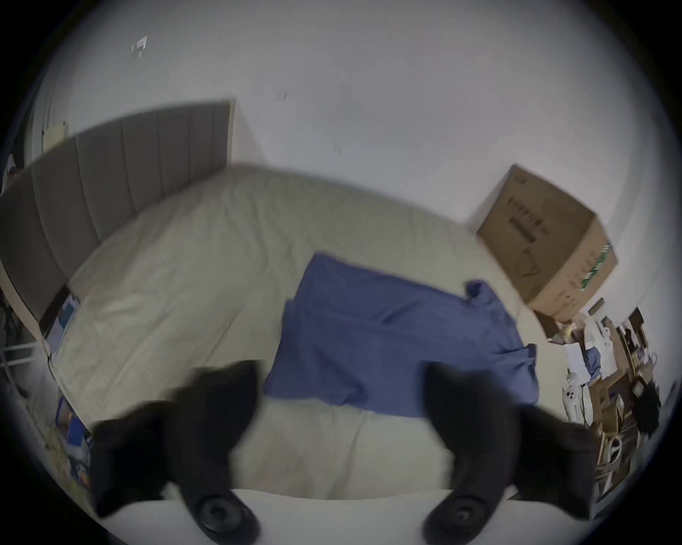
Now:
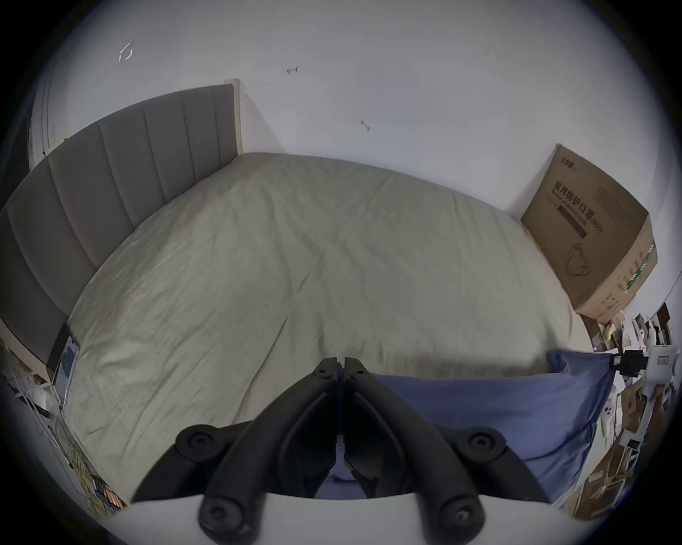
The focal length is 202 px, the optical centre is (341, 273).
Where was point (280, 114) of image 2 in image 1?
[267, 131]
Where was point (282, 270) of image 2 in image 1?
[261, 251]
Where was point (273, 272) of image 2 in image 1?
[255, 251]
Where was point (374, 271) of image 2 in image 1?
[330, 256]
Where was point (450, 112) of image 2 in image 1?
[412, 137]
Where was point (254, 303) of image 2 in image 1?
[239, 270]
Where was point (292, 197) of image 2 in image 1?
[272, 202]
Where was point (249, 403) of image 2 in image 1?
[230, 334]
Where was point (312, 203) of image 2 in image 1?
[287, 208]
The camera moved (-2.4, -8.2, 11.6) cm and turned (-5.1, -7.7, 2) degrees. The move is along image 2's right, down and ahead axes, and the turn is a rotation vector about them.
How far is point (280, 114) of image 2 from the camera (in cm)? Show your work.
In image 1: (267, 131)
Lens distortion: too large to triangulate
Depth by eye ≈ 68.4 cm
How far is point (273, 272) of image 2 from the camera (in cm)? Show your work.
In image 1: (255, 251)
Lens distortion: small
With the camera's turn undone = (255, 251) rotated by (5.1, 7.7, -2) degrees = (284, 236)
Shift in y = 236 - 272 = -36 px
Pixels from centre = 236 - 273 = -37 px
Depth = (focal length * move down - pixels from centre * move ahead) / shift = (202 * (-8.2) - (-37) * 11.6) / (-36) = (-1656.4 - (-429.2)) / (-36) = -1227.2 / (-36) = 34.1 cm
